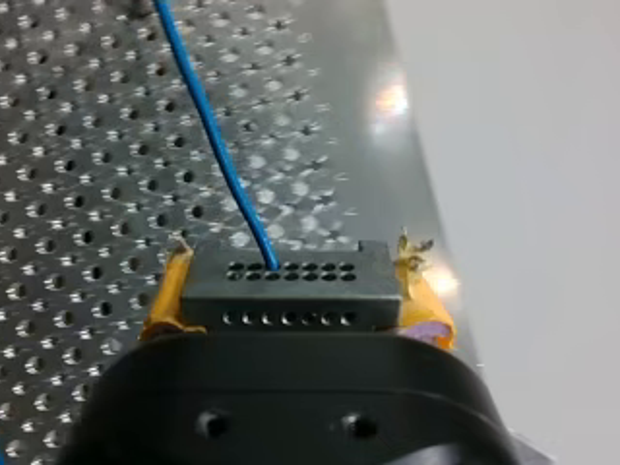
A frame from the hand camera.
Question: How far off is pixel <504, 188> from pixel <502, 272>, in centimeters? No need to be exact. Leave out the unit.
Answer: 5

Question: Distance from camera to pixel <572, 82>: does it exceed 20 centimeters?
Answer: yes

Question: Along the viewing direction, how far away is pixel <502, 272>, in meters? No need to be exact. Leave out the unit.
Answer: 0.34

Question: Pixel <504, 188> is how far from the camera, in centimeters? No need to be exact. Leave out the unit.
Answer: 35

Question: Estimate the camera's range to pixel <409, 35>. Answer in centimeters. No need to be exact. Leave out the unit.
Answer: 34

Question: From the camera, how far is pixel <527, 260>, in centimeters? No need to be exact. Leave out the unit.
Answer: 35

